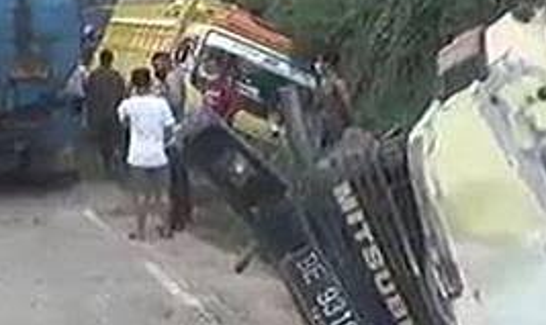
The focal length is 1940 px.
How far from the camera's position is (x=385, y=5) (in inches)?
775

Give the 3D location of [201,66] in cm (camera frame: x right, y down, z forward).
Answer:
(-74, -99, 1997)

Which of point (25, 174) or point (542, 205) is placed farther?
point (25, 174)

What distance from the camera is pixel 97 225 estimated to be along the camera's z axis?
17.9m

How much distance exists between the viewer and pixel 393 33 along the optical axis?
19.2 metres

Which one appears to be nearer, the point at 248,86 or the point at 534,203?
the point at 534,203

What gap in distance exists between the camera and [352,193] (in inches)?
258

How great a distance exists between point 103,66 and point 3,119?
64.2 inches

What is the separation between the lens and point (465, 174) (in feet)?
19.6

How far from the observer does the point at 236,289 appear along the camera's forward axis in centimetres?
1325

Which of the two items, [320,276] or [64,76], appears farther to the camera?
[64,76]

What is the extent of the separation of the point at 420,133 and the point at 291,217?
0.62 m

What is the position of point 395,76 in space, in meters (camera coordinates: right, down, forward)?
(1.20, -0.84, 18.91)

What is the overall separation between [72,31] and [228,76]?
1980mm

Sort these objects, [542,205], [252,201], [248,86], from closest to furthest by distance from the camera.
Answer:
1. [542,205]
2. [252,201]
3. [248,86]

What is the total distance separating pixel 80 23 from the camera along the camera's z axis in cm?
2104

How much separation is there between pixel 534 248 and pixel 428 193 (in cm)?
54

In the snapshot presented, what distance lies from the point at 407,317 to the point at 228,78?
13413mm

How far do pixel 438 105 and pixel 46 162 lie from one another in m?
15.5

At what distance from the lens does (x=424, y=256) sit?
20.8 ft

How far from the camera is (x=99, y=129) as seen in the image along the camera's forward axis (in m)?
21.9

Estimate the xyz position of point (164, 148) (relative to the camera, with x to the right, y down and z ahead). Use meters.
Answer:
(-0.95, -0.13, 17.05)

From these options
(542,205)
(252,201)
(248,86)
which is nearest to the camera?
(542,205)
